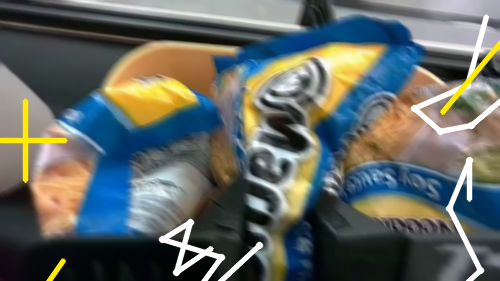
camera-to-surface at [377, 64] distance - 8 centimeters
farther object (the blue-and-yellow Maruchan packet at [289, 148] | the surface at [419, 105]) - the surface at [419, 105]
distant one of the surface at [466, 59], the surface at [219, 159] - the surface at [466, 59]
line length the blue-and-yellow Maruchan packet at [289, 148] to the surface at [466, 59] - 27 centimeters
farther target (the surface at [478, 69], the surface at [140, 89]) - the surface at [478, 69]
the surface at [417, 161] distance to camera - 12 centimeters
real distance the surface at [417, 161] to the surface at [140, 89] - 13 centimeters
